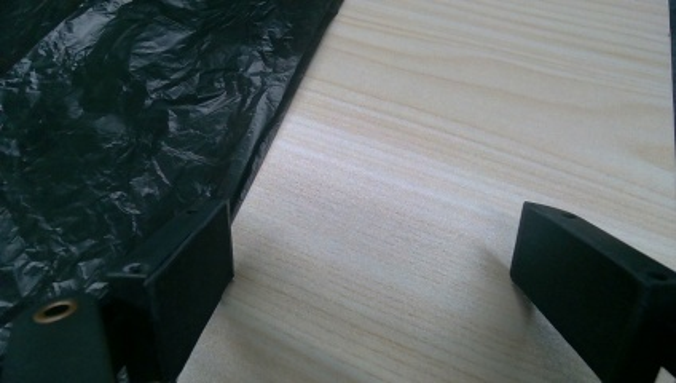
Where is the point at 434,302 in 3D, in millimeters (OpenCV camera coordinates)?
(30, 35, 108)

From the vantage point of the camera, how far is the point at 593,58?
0.476 feet

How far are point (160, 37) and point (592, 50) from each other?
0.615 feet

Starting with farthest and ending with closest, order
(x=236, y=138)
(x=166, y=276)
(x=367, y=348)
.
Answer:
(x=236, y=138)
(x=367, y=348)
(x=166, y=276)

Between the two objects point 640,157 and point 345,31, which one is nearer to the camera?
point 640,157

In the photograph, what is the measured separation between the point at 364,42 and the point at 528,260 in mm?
113

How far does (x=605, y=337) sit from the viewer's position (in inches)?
2.56

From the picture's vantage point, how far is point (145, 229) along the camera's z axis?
0.384ft

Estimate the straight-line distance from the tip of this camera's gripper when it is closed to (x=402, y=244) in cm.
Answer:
1.7

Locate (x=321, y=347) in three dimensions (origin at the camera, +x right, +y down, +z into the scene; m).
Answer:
(-0.005, 0.047, 0.105)

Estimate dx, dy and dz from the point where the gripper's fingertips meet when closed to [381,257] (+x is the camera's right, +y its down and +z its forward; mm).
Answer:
(6, 15, 2)

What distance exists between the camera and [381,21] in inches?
6.23

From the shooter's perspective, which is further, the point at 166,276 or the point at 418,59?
the point at 418,59

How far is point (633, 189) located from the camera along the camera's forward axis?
119mm

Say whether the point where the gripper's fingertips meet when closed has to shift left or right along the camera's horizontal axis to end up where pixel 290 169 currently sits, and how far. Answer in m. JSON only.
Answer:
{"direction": "left", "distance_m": 0.026}

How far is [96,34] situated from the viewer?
15.3 cm

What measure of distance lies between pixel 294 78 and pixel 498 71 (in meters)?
0.085

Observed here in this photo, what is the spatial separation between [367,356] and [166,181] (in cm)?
9.0

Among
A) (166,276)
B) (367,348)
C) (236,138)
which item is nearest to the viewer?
(166,276)

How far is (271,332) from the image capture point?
0.107 meters

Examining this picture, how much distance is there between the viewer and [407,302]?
0.109 meters

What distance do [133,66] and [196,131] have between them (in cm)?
4.6

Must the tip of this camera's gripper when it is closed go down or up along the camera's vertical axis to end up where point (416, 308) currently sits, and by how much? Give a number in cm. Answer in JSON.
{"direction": "down", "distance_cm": 3.0}

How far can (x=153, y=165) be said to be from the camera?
12.5 cm

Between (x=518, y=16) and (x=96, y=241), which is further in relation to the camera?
(x=518, y=16)

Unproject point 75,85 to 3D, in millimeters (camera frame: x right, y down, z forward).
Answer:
(-109, -44, 143)

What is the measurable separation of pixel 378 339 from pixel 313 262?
0.031 meters
